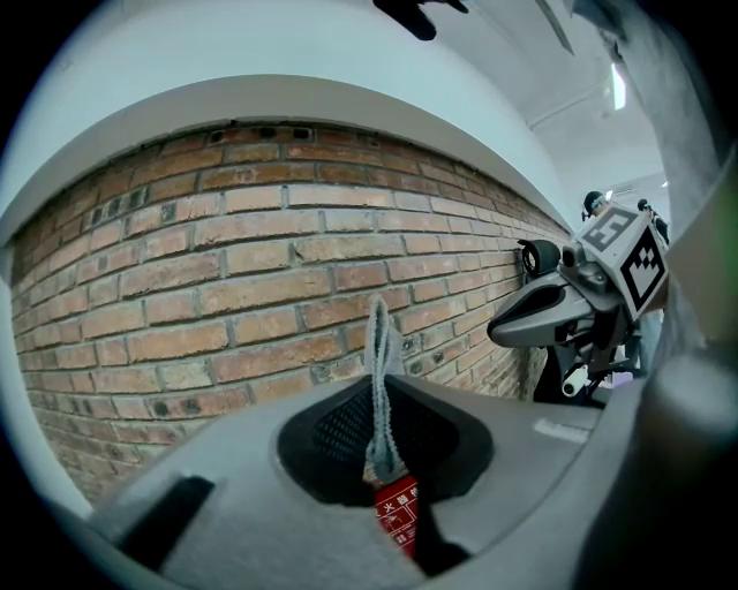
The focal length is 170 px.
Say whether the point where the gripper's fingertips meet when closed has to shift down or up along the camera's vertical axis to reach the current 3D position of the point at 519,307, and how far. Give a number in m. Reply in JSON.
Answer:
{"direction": "up", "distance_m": 0.035}

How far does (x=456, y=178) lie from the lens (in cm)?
51.9

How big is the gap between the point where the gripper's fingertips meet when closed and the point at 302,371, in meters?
0.243

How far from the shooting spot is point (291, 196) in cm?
29.8

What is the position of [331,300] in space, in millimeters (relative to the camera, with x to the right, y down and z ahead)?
(-77, 16, 321)

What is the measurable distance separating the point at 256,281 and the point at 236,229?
103 mm

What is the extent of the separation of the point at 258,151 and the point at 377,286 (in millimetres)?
390

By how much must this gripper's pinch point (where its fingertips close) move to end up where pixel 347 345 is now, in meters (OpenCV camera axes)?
(-0.057, 0.051, 0.217)

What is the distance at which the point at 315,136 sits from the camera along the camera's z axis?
1.046 feet

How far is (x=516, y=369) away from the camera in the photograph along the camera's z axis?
2.112 feet

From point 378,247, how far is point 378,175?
0.190 metres

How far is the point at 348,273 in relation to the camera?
0.338 metres

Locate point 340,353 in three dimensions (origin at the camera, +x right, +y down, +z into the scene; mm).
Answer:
(-62, 119, 320)

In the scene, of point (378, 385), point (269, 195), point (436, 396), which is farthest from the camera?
point (269, 195)

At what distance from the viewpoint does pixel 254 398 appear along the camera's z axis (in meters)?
0.246

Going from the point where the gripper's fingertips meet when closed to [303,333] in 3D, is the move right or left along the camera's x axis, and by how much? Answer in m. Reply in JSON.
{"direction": "left", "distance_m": 0.132}

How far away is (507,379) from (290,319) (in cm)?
87.3

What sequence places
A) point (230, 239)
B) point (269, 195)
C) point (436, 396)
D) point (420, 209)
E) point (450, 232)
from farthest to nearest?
point (450, 232)
point (420, 209)
point (269, 195)
point (230, 239)
point (436, 396)

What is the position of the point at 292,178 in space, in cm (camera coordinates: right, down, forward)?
(-16.3, -23.1, 29.8)

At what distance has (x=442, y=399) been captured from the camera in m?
0.069

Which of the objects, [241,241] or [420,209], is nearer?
[241,241]

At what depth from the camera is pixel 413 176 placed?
1.411 feet

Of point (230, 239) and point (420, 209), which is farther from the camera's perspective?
point (420, 209)

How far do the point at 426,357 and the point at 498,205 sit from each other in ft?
2.474

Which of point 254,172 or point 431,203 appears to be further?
point 431,203

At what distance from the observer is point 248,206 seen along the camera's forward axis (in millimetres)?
263

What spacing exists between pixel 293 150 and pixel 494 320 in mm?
477
